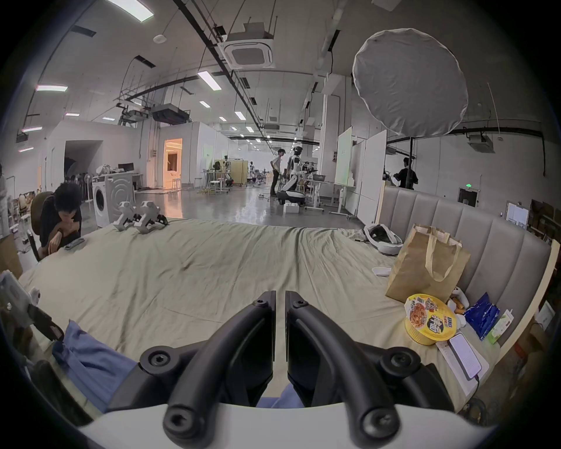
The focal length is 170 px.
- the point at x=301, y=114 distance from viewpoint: 642.6cm
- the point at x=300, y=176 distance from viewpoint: 416.0cm
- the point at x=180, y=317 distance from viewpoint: 32.1cm
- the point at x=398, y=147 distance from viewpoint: 684.5cm
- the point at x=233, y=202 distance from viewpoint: 435.4cm
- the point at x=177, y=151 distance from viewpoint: 599.9cm
